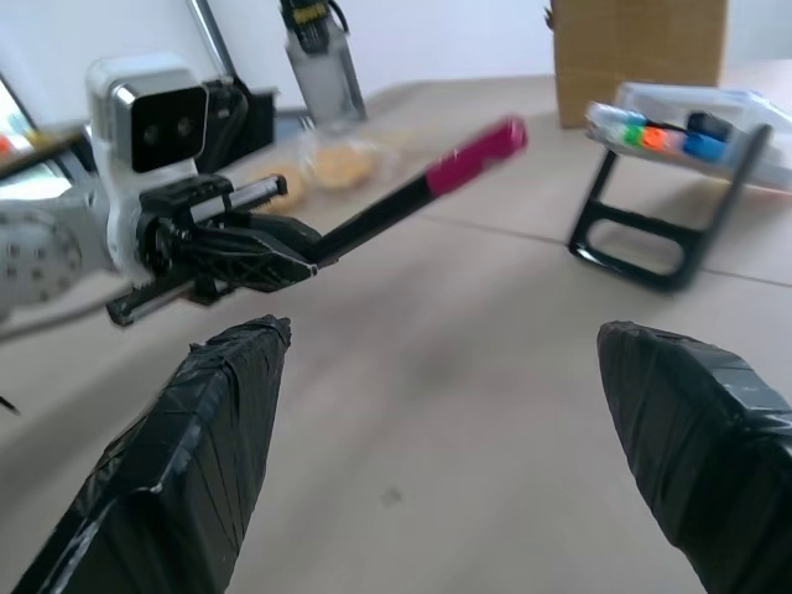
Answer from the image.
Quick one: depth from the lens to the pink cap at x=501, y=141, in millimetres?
177 mm
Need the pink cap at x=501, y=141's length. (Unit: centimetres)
4.1 cm
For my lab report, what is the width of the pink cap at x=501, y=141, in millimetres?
11 mm
